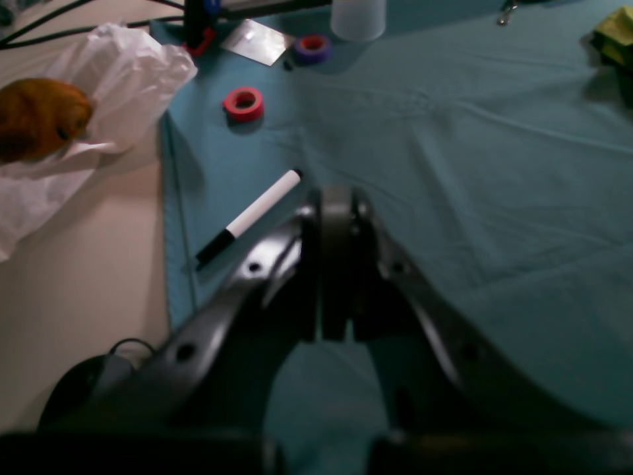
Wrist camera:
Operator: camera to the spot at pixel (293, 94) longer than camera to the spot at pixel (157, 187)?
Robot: yes
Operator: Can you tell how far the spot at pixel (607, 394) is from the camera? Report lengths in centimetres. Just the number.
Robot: 27.6
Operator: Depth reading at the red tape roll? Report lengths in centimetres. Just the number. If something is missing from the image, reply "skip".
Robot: 46.9
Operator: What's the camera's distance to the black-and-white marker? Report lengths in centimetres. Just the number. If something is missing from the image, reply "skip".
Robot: 37.4
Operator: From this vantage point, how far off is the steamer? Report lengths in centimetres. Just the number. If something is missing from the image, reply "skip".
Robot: skip
